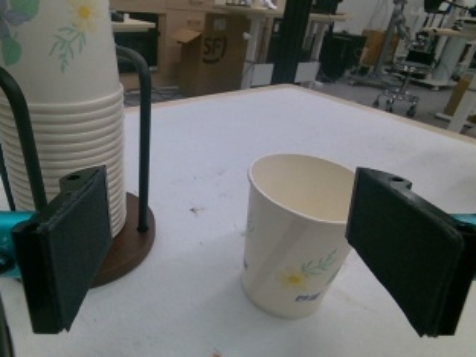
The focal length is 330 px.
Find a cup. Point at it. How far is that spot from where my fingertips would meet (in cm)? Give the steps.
Where the fingertips would meet: pixel (228, 204), depth ≈ 11.4 cm
Cup: pixel (298, 247), depth ≈ 16.4 cm
Forward = object depth - fingertip depth = 16.4 - 11.4 = 5.0 cm
Right of the fingertips ≈ 3.9 cm
Down from the fingertips ≈ 2.5 cm
Total distance = √(forward² + right² + down²) = √(5.0² + 3.9² + 2.5²) = 6.8 cm
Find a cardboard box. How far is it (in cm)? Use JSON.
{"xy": [214, 48], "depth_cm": 263.2}
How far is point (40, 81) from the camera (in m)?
0.160
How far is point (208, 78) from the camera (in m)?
2.733
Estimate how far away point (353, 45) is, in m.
4.227
